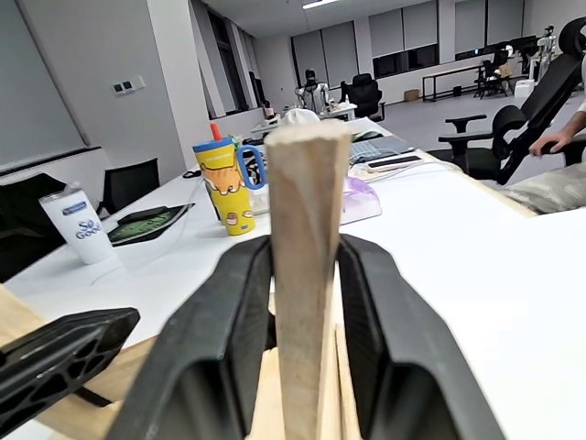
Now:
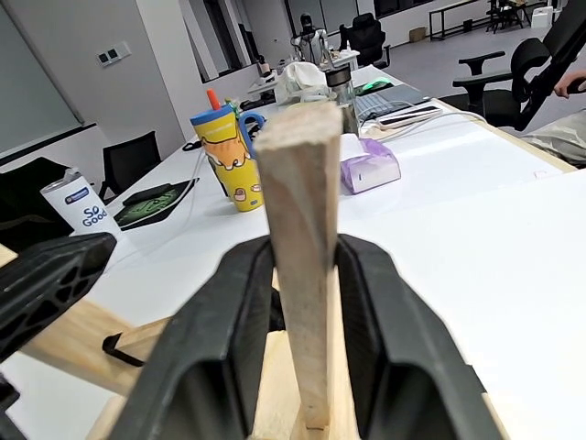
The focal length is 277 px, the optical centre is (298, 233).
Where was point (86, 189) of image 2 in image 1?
[84, 203]
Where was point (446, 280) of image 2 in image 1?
hidden
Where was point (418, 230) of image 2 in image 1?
hidden
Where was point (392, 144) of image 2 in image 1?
[376, 185]
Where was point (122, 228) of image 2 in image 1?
[113, 244]
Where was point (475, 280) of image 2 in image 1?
[438, 307]
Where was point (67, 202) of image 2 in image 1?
[64, 213]
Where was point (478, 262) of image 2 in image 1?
[442, 291]
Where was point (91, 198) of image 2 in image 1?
[88, 212]
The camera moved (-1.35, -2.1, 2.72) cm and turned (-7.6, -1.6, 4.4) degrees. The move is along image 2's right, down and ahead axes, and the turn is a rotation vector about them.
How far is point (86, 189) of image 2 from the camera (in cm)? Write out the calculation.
Same point in image 1: (84, 203)
Lens distortion: small
Without the rotation = (84, 203) rotated by (7.6, 1.6, -4.4) degrees = (89, 183)
Shift in y = 183 - 189 = -6 px, too small to triangulate
Depth: about 62.2 cm
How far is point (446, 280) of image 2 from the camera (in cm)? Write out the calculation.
Same point in image 1: hidden, so can't triangulate
Depth: about 30.8 cm
